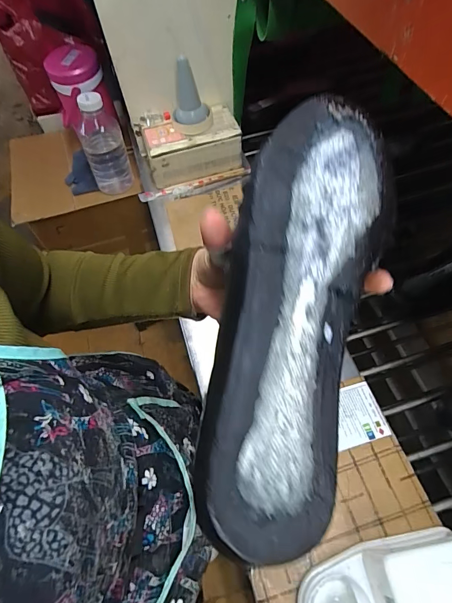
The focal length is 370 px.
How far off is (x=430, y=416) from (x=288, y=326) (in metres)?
0.792

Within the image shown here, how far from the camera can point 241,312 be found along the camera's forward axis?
0.603 feet

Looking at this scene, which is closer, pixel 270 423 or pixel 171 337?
pixel 270 423

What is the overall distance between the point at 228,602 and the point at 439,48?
4.384 feet

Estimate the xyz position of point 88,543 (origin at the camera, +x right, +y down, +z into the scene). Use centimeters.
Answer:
(-7.3, 12.8, 20.3)

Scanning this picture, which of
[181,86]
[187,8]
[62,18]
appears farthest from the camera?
[62,18]

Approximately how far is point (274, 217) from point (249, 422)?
0.103 meters

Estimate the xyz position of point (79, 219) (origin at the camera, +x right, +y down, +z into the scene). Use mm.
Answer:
(-368, -207, 905)

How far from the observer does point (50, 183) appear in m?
0.973

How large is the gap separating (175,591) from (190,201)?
2.045 ft

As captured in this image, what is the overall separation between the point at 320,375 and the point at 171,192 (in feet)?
2.140

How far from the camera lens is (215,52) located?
0.781 m

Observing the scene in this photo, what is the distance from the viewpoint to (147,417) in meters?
0.398

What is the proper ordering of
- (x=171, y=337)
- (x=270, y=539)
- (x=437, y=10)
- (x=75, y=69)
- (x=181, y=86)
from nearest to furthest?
(x=270, y=539) < (x=437, y=10) < (x=181, y=86) < (x=75, y=69) < (x=171, y=337)

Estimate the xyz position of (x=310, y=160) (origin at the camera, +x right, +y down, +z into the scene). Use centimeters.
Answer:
(5.0, -8.4, 21.4)

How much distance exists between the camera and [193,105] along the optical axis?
0.736m

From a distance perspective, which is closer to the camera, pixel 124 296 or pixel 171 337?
pixel 124 296

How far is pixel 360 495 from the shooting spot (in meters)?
0.486

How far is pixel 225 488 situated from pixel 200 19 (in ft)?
2.696

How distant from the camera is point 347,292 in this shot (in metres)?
0.203

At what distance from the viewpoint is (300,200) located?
20.3 cm

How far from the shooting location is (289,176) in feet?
0.674

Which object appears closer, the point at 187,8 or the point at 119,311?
the point at 119,311
